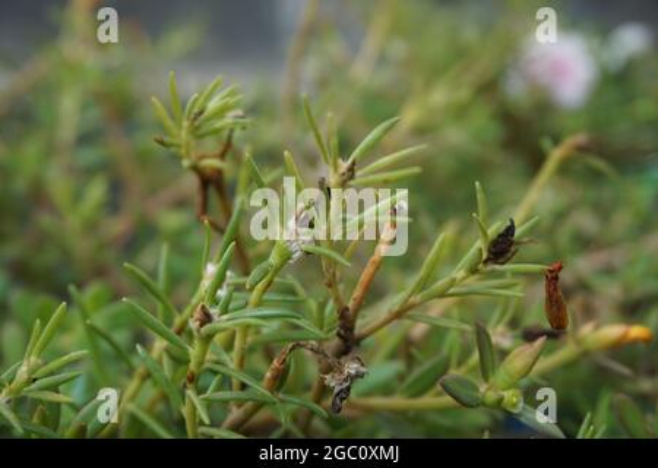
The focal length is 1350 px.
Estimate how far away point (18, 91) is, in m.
0.511
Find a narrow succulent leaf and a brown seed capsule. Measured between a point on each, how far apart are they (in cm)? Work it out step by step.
Narrow succulent leaf: at (89, 334), depth ≈ 29.1 cm
Brown seed capsule: at (554, 299), depth ≈ 24.4 cm
Gap across the image ≈ 9.3 cm
Depth gap = 29.1 − 24.4 = 4.7 cm
Straight-line distance = √(gap across the image² + depth gap²) = √(9.3² + 4.7²) = 10.4 cm
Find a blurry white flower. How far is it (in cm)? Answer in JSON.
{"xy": [556, 70], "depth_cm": 59.3}
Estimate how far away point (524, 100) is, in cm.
59.4
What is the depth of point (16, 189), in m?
0.444
